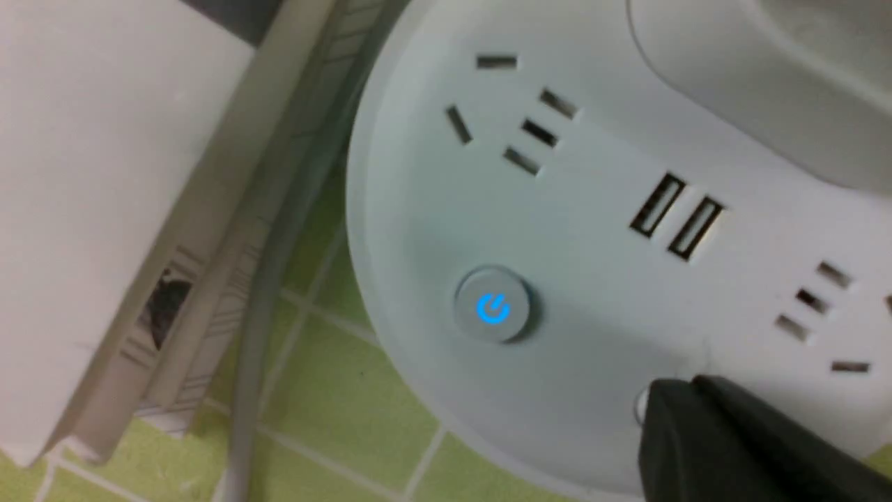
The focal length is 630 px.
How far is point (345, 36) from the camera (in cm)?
13.9
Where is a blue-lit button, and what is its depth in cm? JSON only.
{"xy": [490, 295], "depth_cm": 12.7}
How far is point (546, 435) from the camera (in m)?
0.14
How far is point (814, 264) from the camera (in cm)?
12.2
